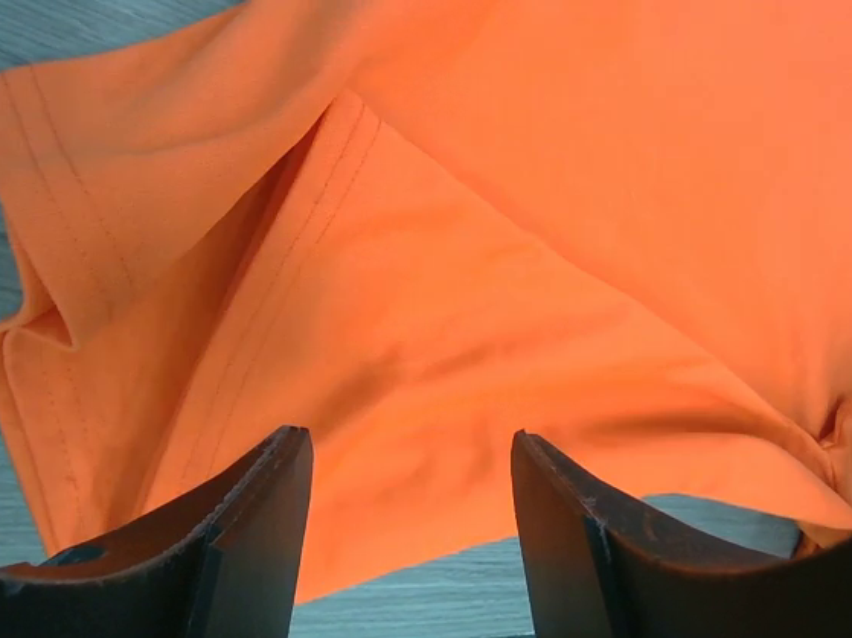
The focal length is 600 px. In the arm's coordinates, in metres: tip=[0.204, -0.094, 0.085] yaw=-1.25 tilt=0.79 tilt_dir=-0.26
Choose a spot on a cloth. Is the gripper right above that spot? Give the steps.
Cloth: at (416, 232)
Going straight down, the gripper lands at: (310, 377)
Offset right in the picture ~ 0.042 m
Offset up in the picture ~ 0.050 m
Picture right, in the arm's axes = (cos(yaw), sin(yaw)) = (cos(-1.25), sin(-1.25)) = (0.315, -0.949)
Picture up, in the arm's axes = (-sin(yaw), cos(yaw)) = (0.949, 0.315)
Move = offset right * picture right + offset up * picture up = 0.042 * (0.315, -0.949) + 0.050 * (0.949, 0.315) = (0.061, -0.024) m
New position = tip + move = (0.204, -0.094) + (0.061, -0.024) = (0.265, -0.118) m
Distance to move = sqrt(0.061**2 + (-0.024)**2) = 0.066 m
Lined up (within 0.02 m)? 0.066 >= 0.02, so no
